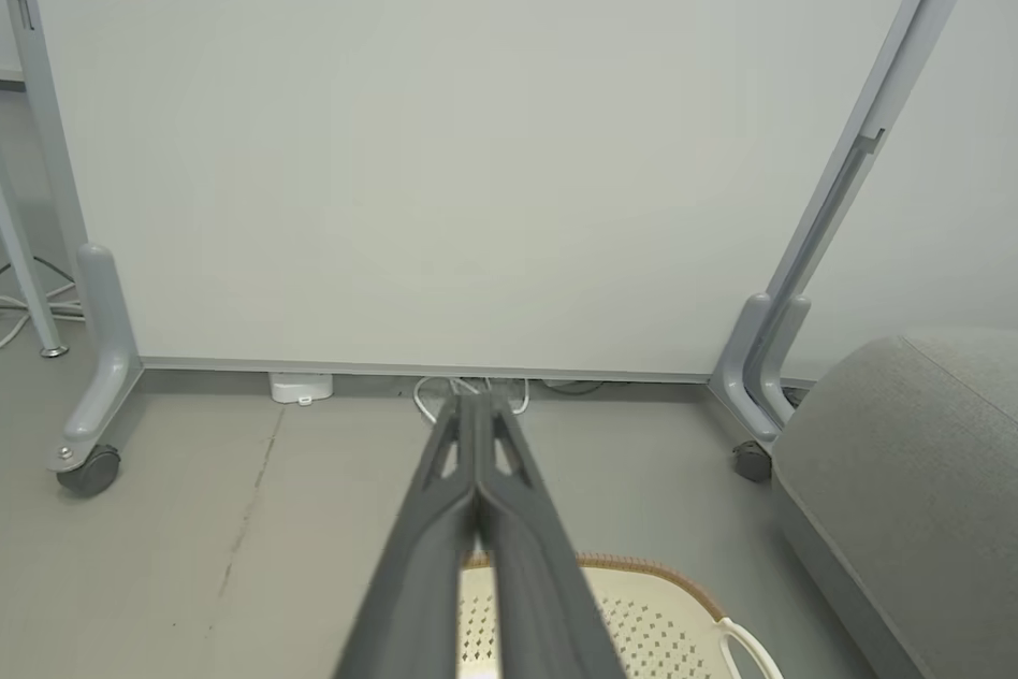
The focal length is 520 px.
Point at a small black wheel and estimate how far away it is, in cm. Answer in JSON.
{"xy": [90, 476], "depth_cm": 60.9}
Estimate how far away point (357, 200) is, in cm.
65.1
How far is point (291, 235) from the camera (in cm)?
66.5
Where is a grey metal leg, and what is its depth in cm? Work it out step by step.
Pixel: (100, 288)
Opposite edges: (88, 460), (116, 272)
Apparent size = √((116 − 88)² + (460 − 272)²) = 190 px
Actual size ≈ 24.0 cm
Distance from the camera = focal length × actual size ÷ apparent size = 520 × 24.0 ÷ 190 = 65.7 cm
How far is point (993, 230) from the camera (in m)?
0.81
